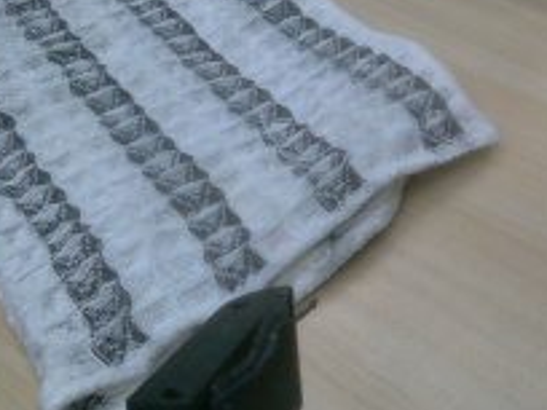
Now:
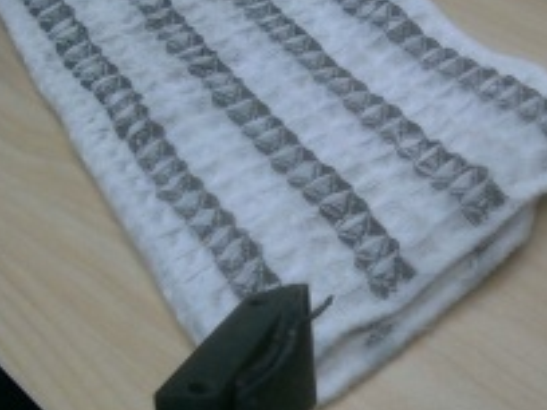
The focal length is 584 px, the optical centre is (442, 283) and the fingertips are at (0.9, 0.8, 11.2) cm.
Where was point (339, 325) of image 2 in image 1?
[178, 322]
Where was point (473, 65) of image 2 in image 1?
[349, 44]
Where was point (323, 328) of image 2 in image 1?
[158, 326]
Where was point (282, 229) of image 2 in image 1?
[129, 222]
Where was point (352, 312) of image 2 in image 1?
[196, 307]
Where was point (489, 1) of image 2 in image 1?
out of view
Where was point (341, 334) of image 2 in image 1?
[181, 331]
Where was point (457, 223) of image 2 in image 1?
[310, 210]
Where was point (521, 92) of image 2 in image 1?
[393, 71]
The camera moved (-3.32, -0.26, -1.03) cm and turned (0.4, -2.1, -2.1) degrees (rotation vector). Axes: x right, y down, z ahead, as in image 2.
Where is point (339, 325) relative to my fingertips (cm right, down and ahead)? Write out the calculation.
Match in image 1: (178, 322)
Lens distortion: small
With the camera's turn undone = (178, 322) rotated by (-0.4, 2.1, 2.1) degrees = (202, 316)
Disparity in x = 202 - 339 = -137 px
Pixels from centre = 202 - 442 = -240 px
Depth = (focal length × move right - pixels from centre × move ahead) / disparity = (584 × (-3.32) - (-240) × (-1.03)) / (-137) = (-1938.88 - 247.2) / (-137) = -2186.08 / (-137) = 16.0 cm
Right of the camera = (x - centre x) × depth / focal length = (339 - 442) × 16.0 / 584 = -2.8 cm
Down from the camera = (y - centre y) × depth / focal length = (325 - 283) × 16.0 / 584 = 1.2 cm
From the fingertips = (right, down, depth) - fingertips = (-2.8, 1.2, 16.0) - (0.9, 0.8, 11.2) = (-3.7, 0.4, 4.8) cm
Between the fingers? no
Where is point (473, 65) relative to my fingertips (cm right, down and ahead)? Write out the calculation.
Match in image 1: (349, 44)
Lens distortion: small
With the camera's turn undone = (349, 44) rotated by (-0.4, 2.1, 2.1) degrees = (380, 47)
Disparity in x = 380 - 473 = -93 px
Pixels from centre = 380 - 442 = -62 px
Depth = (focal length × move right - pixels from centre × move ahead) / disparity = (584 × (-3.32) - (-62) × (-1.03)) / (-93) = (-1938.88 - 63.86) / (-93) = -2002.74 / (-93) = 21.5 cm
Right of the camera = (x - centre x) × depth / focal length = (473 - 442) × 21.5 / 584 = 1.1 cm
Down from the camera = (y - centre y) × depth / focal length = (65 - 283) × 21.5 / 584 = -8.0 cm
From the fingertips = (right, down, depth) - fingertips = (1.1, -8.0, 21.5) - (0.9, 0.8, 11.2) = (0.2, -8.8, 10.3) cm
Between the fingers? no
